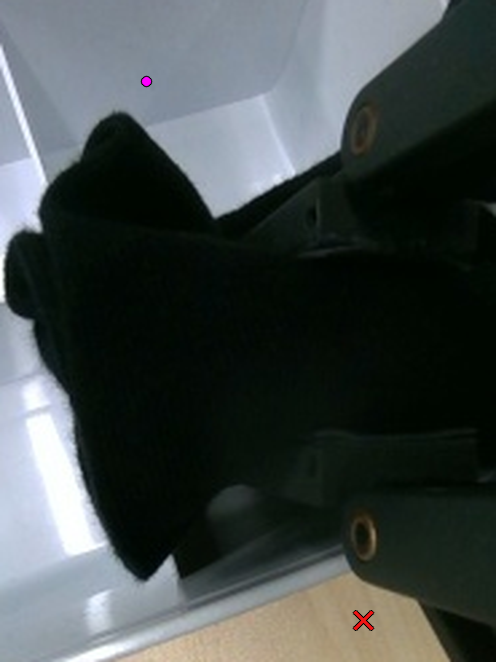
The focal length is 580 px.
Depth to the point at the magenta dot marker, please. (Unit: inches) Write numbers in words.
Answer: Seven inches
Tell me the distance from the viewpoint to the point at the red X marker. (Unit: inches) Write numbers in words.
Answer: Six inches
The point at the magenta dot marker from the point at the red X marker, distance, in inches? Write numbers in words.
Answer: Six inches
